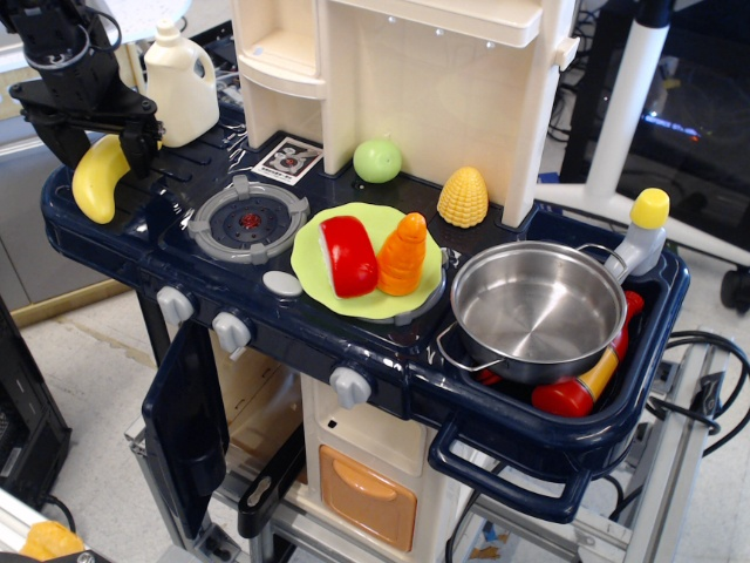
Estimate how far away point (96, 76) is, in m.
0.466
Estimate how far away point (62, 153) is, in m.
0.515
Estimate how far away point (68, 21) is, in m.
0.423
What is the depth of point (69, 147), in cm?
52.3
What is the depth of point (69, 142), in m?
0.522
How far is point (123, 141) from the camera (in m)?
0.487
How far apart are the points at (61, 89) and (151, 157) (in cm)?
8.6
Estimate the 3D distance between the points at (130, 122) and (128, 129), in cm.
0.5
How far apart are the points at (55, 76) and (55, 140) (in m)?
0.067
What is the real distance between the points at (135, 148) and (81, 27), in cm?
8.2
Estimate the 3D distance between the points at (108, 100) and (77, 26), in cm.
5.7
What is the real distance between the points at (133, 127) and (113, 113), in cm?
1.7
